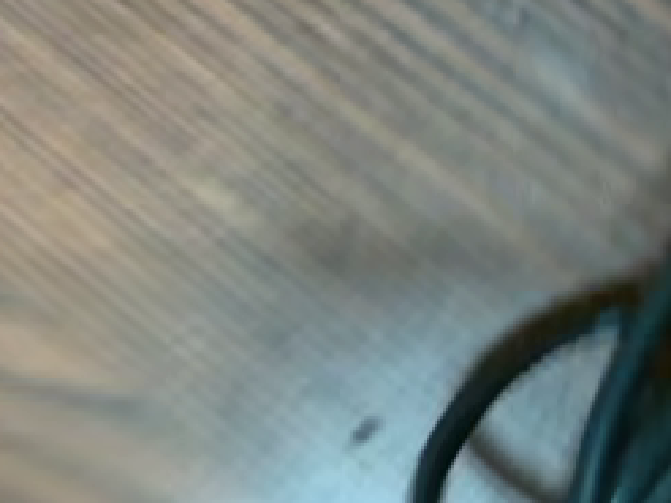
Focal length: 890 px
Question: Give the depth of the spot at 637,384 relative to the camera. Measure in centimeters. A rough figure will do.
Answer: 11

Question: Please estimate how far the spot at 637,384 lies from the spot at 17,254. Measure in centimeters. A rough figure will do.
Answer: 10

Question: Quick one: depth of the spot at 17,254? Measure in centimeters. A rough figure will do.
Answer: 15

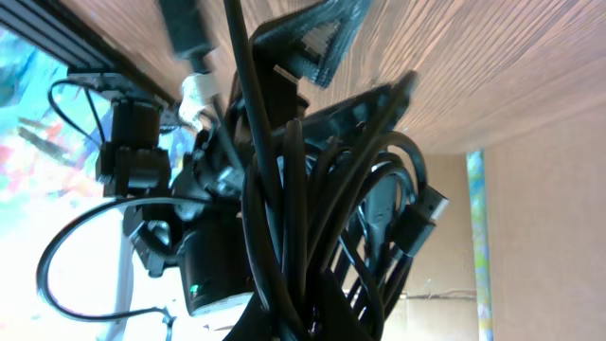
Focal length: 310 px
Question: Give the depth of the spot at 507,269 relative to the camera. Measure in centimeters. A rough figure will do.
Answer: 78

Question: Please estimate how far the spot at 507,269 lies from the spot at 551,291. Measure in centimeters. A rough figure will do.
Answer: 14

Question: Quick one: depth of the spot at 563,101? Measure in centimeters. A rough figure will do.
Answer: 52

